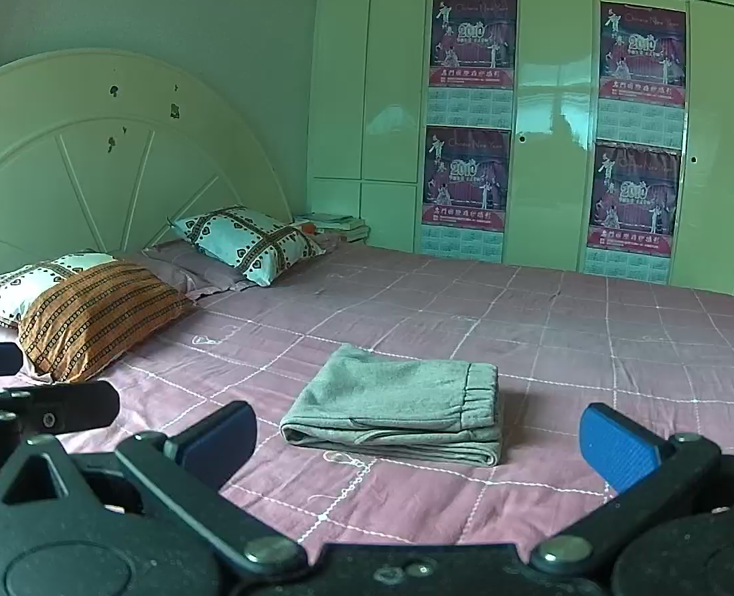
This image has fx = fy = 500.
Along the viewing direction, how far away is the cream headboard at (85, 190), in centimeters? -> 119.0 centimeters
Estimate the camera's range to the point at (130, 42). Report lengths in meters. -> 1.237 meters
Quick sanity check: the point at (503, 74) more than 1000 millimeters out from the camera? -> yes
